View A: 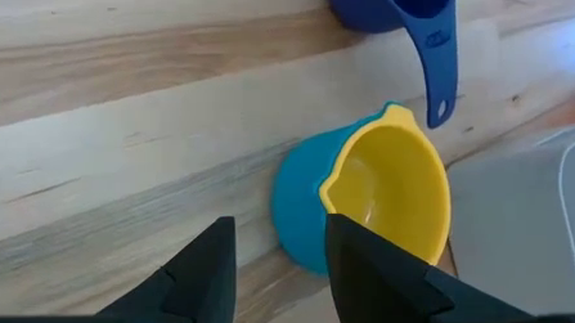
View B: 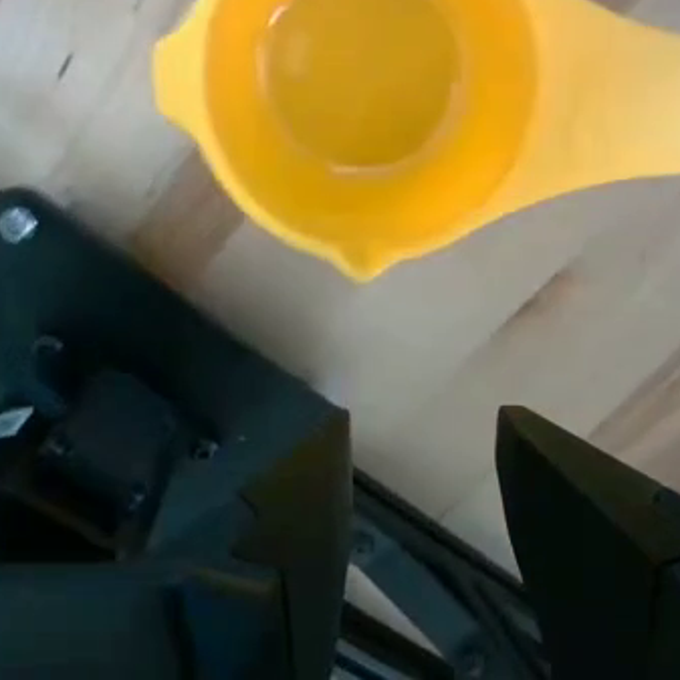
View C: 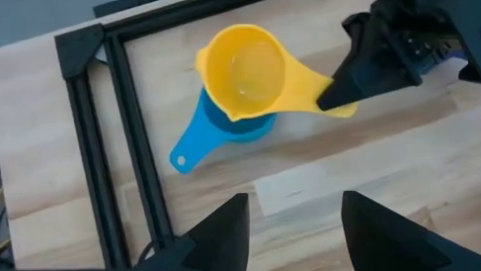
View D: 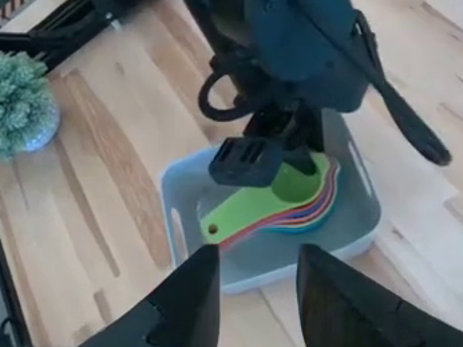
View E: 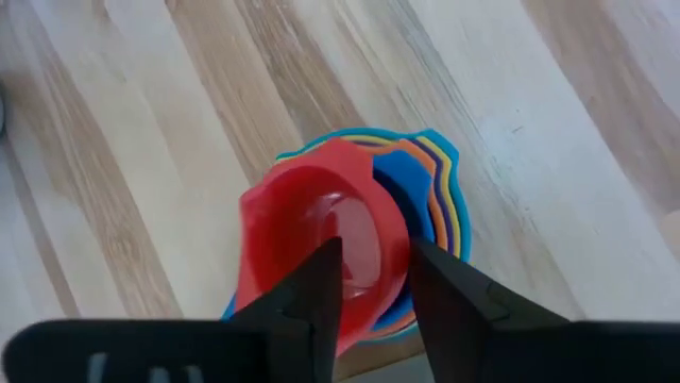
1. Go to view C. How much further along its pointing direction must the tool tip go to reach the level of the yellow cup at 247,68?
The yellow cup at 247,68: 0.200 meters.
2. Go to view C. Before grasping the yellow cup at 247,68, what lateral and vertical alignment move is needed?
Jog 0.027 meters to the left and 0.026 meters up.
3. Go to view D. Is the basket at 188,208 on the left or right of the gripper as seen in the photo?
Left for the basket at 188,208.
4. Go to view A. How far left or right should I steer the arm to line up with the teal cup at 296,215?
0.016 meters to the right, approximately.
